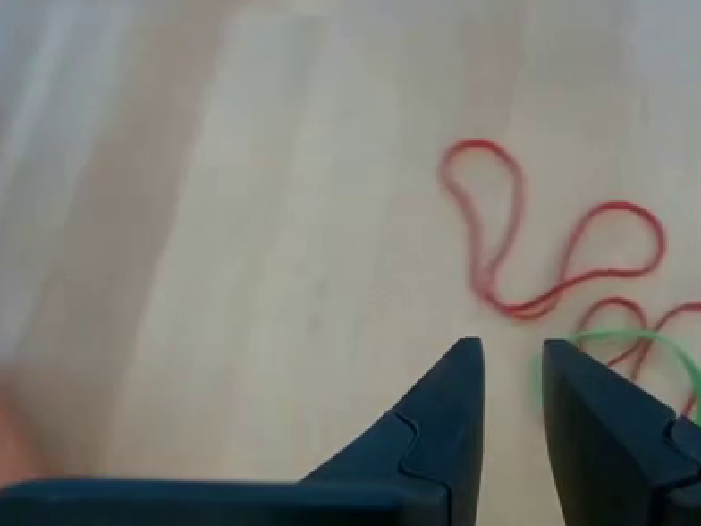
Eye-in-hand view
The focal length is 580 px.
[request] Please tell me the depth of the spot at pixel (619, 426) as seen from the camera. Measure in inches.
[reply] 2.6
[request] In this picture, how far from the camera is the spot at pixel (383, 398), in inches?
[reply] 8.9
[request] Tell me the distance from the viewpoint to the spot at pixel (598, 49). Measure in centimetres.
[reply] 24.9
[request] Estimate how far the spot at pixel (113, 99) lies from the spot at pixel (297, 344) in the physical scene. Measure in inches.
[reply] 6.0
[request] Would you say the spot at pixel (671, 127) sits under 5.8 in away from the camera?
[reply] No.
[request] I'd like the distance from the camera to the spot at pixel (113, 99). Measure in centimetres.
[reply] 29.3
